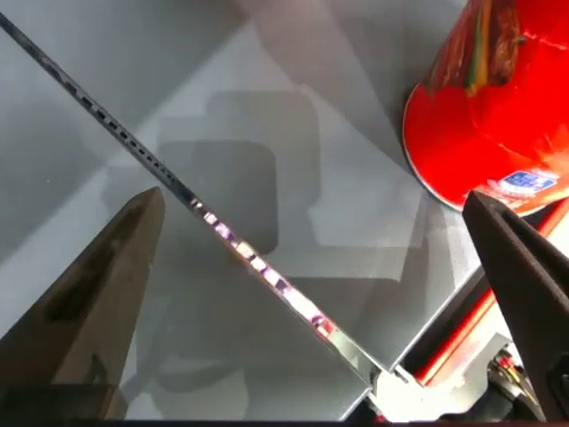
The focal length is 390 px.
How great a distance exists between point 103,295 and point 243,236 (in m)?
0.070

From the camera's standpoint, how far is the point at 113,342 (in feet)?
0.303

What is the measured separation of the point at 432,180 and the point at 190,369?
0.374ft

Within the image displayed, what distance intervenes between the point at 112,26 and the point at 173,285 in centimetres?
12.0

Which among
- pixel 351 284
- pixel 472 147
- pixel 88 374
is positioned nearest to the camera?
pixel 88 374

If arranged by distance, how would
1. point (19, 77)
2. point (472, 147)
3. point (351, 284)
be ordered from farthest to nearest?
point (19, 77)
point (351, 284)
point (472, 147)

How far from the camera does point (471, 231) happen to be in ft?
0.427

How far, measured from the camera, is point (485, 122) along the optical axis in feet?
0.359

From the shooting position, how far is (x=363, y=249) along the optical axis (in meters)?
0.149

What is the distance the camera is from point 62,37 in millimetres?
178

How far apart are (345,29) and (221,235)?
0.104 m

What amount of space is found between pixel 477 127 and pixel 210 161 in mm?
98

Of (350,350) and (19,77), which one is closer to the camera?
(350,350)

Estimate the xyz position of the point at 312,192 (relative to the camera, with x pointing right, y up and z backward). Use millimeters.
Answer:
(11, 8, -155)

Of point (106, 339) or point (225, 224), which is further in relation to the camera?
point (225, 224)

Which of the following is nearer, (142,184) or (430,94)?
(430,94)

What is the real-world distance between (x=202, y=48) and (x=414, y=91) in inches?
3.64

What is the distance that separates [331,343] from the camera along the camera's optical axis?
0.143 m

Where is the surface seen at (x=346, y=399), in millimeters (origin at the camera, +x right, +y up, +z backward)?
(22, -66, -139)

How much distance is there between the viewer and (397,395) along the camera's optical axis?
0.140m

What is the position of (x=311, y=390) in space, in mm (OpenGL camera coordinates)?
(10, -64, -139)

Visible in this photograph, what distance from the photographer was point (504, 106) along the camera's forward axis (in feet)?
0.328

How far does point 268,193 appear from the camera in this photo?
15.6 centimetres
